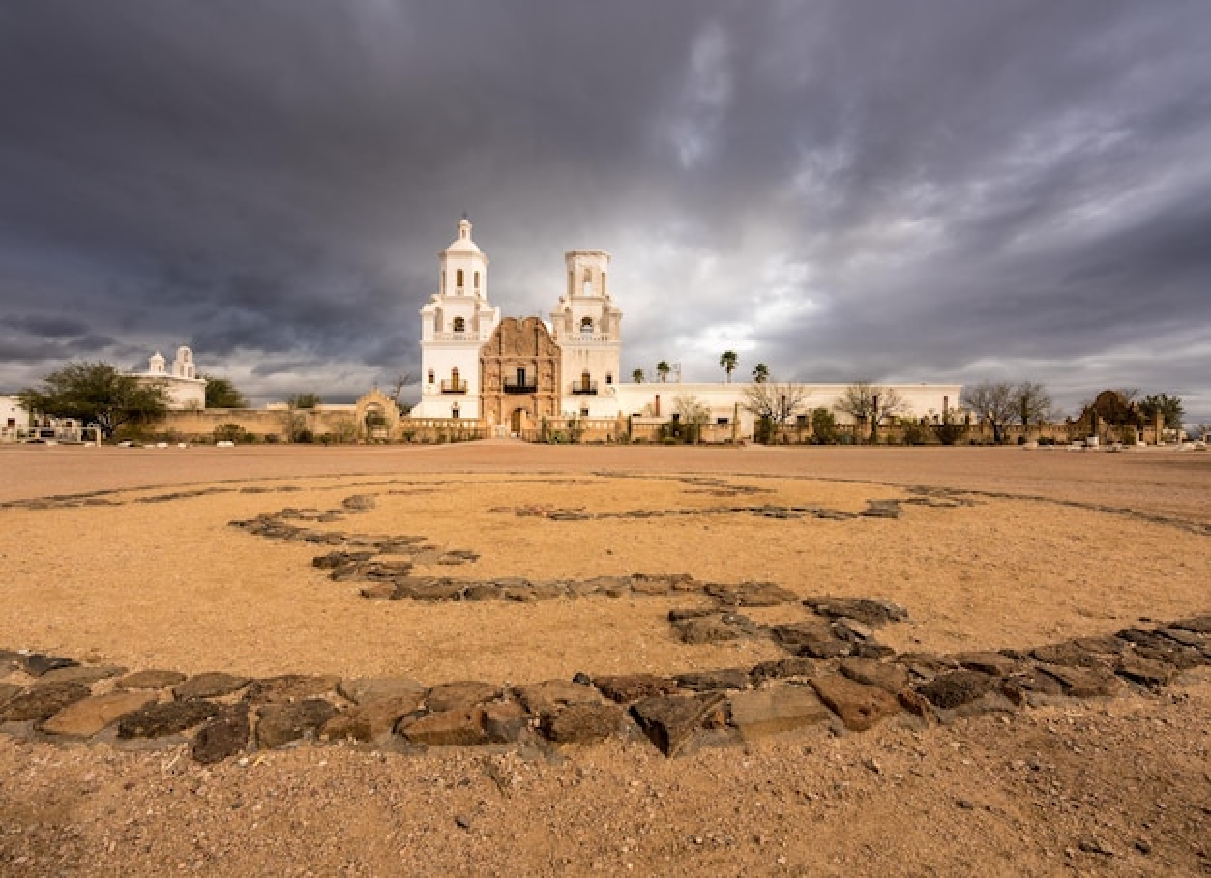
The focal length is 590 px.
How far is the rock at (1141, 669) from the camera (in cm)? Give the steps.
Opposite edges: (1116, 664), (1173, 678)
Real span ≈ 38.4 cm
Apparent span = sqrt((1173 - 1116)^2 + (678 - 664)^2) = 59 px
Depth = focal length * real span / apparent span = 590 * 38.4 / 59 = 384.0 cm
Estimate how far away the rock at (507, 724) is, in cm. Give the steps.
Opposite edges: (482, 721), (527, 721)
Real span ≈ 24.4 cm
Apparent span = 527 - 482 = 45 px
Depth = focal length * real span / apparent span = 590 * 24.4 / 45 = 319.9 cm
